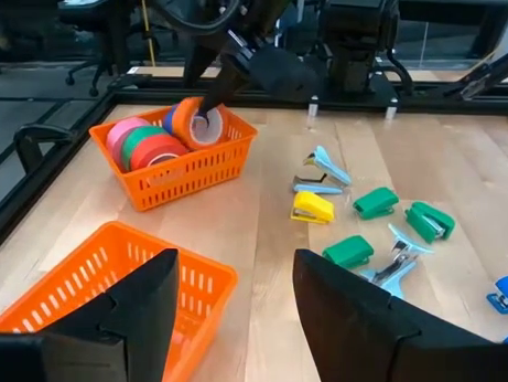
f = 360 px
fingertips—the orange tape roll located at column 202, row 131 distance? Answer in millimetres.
289mm
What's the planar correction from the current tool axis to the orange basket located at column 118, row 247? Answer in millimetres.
75mm left, 72mm down
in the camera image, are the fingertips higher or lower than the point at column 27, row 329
higher
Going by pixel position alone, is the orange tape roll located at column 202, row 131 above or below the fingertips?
above
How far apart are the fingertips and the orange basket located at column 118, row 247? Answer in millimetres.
183mm
